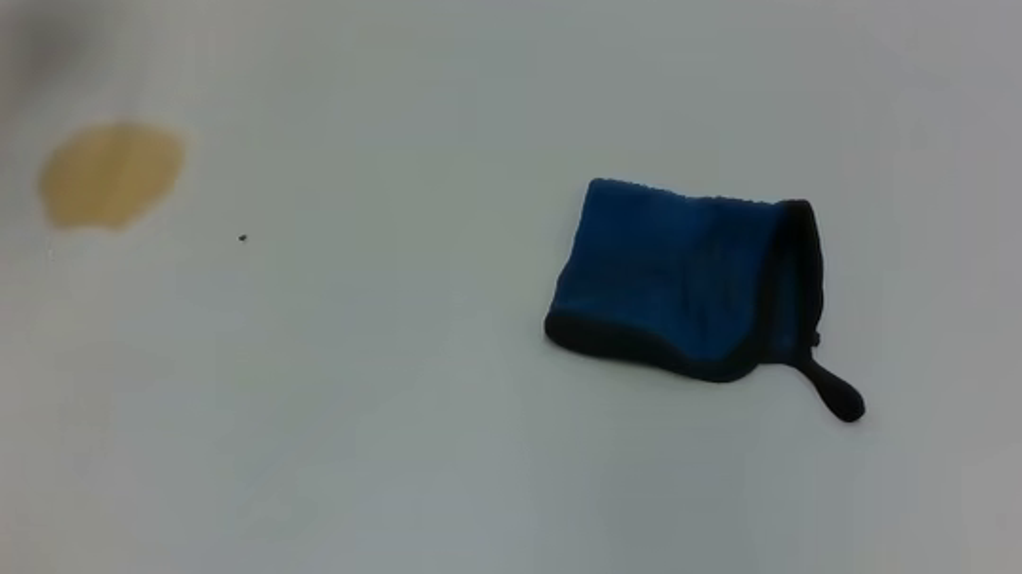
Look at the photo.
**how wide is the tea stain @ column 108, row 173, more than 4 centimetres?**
Yes.

